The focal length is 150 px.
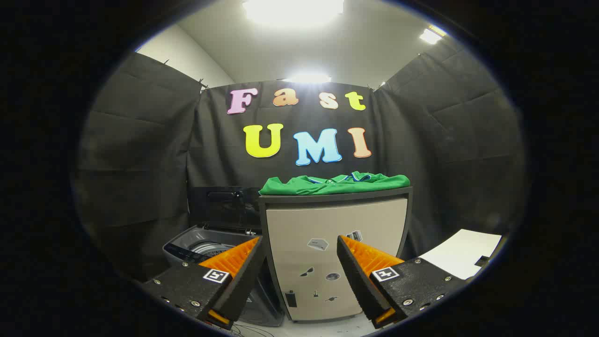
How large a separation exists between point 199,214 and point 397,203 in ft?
2.573

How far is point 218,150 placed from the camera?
1.055 metres

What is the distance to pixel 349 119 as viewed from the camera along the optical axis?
1194mm

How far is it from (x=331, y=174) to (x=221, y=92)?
136.8 cm

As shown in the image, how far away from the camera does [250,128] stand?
1.148 m

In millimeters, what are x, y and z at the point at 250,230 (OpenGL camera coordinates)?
(-220, -264, -569)

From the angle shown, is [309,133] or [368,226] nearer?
[368,226]

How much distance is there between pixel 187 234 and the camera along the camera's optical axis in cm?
49.9

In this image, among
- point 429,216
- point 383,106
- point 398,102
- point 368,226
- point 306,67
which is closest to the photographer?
point 368,226

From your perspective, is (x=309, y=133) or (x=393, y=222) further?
(x=309, y=133)

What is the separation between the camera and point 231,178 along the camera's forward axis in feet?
3.471

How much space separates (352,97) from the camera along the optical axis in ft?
4.067

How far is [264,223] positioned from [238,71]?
290.3cm

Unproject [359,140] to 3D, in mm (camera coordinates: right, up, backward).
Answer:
(448, 318, -1162)

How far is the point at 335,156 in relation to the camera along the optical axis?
1.151 metres

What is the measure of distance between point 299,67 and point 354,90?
4.553ft

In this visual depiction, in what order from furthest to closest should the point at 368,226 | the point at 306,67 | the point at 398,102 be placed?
the point at 306,67 > the point at 398,102 > the point at 368,226

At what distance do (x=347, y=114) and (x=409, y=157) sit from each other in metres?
0.658

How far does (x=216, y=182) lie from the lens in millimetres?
1015

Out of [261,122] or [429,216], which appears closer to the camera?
[429,216]

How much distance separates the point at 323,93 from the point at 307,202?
1316 millimetres

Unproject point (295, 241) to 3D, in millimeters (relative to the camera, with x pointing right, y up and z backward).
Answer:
(-20, -178, -327)

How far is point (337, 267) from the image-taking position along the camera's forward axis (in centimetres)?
32.3
